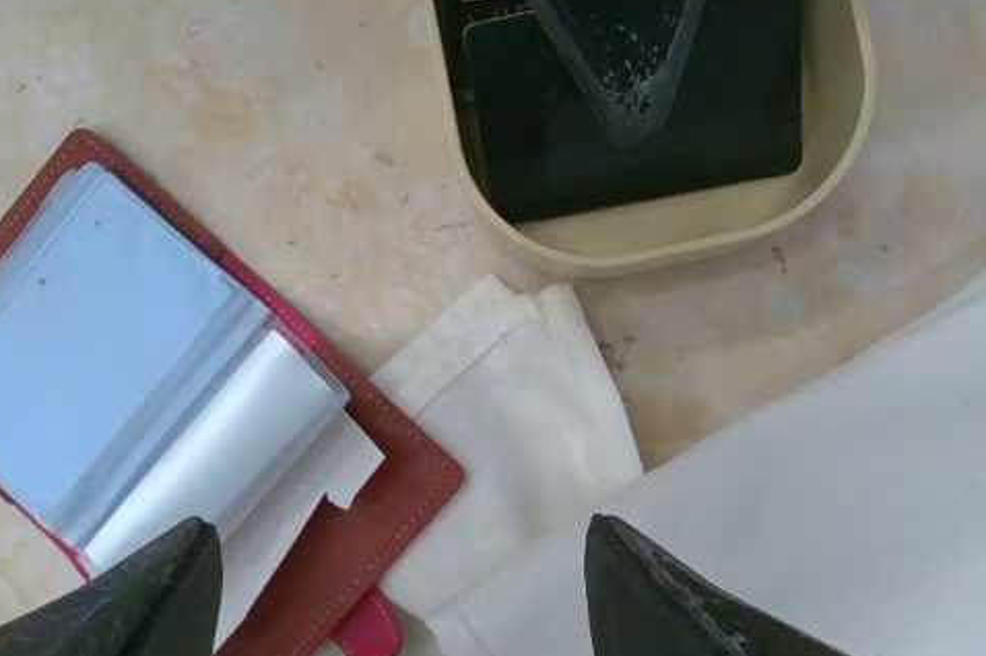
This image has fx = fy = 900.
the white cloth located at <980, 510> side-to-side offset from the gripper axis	14.4 cm to the right
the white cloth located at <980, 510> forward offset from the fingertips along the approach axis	4.5 cm
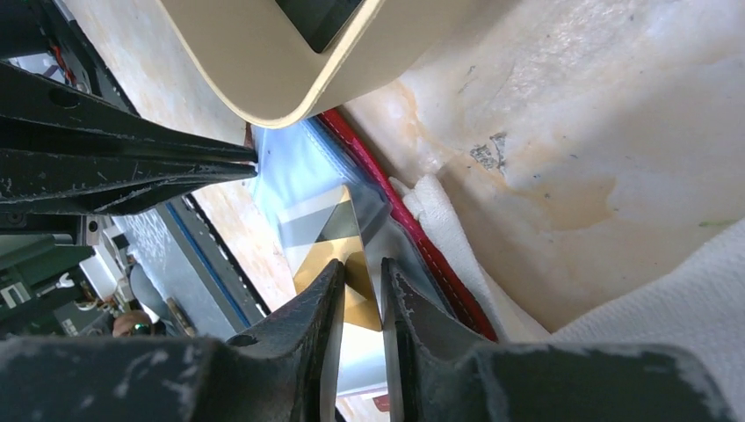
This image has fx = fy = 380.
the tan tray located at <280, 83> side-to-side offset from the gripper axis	2.4 cm to the left
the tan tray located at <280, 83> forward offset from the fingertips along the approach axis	2.3 cm
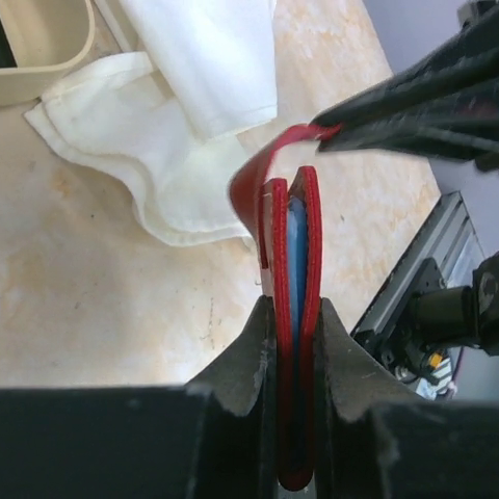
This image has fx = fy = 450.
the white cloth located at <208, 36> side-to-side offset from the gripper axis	5.9 cm to the left
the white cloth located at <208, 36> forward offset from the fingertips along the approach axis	21.3 cm
